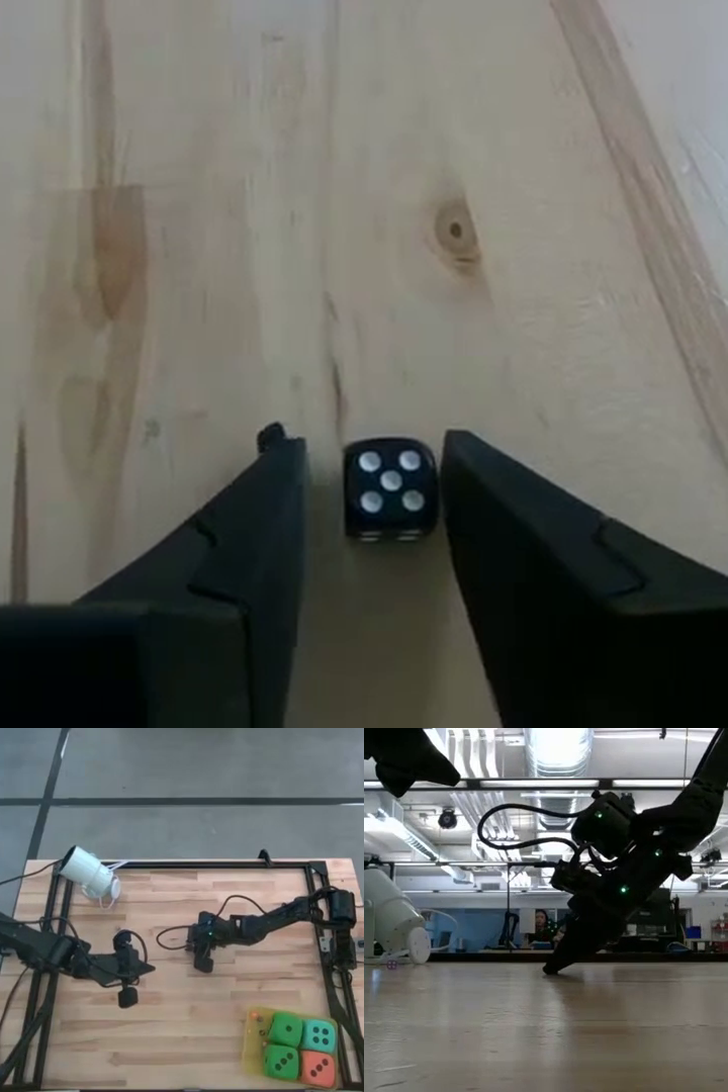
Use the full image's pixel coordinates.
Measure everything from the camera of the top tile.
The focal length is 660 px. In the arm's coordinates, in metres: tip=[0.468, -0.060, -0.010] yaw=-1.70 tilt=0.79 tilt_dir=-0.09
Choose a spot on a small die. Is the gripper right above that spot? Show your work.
Small die: at (391, 486)
Where the gripper would land: (391, 472)
Error right in the image ~ -0.001 m
Error up in the image ~ -0.003 m
Image right, in the arm's axes = (cos(yaw), sin(yaw)) = (cos(-1.70), sin(-1.70)) = (-0.129, -0.992)
Image up, in the arm's axes = (-sin(yaw), cos(yaw)) = (0.992, -0.129)
Move = error right * image right + error up * image up = -0.001 * (-0.129, -0.992) + (-0.003) * (0.992, -0.129) = (-0.003, 0.001) m
New position = tip + move = (0.468, -0.060) + (-0.003, 0.001) = (0.465, -0.059) m
Distance to move = sqrt((-0.003)**2 + 0.001**2) = 0.003 m
Lined up (within 0.02 m)? 0.003 < 0.02, so yes
